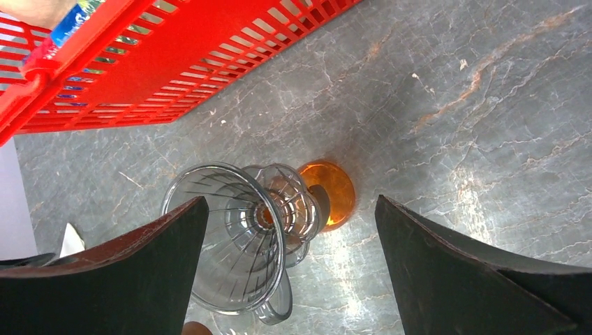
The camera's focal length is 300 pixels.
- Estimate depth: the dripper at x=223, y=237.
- I'd estimate 253 millimetres.
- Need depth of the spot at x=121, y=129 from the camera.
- About 542 millimetres from the camera.
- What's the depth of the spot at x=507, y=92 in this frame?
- Roughly 298 millimetres.
